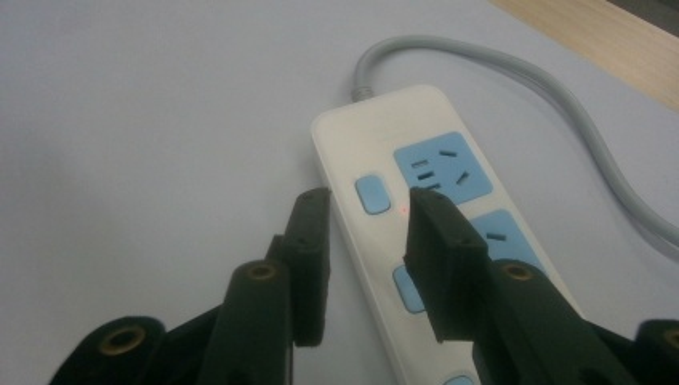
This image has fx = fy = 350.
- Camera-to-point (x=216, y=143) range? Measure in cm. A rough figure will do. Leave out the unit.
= 20
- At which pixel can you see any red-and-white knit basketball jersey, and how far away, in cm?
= Red-and-white knit basketball jersey not found
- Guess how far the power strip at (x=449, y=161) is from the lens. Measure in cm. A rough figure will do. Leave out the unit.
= 16
